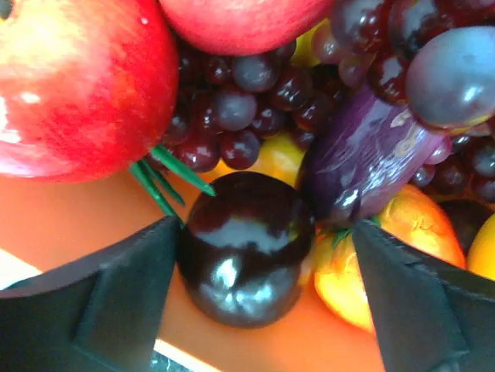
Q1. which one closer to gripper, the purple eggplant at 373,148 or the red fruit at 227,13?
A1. The purple eggplant

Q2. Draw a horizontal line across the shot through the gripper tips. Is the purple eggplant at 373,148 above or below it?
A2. Above

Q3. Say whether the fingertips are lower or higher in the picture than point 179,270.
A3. Higher

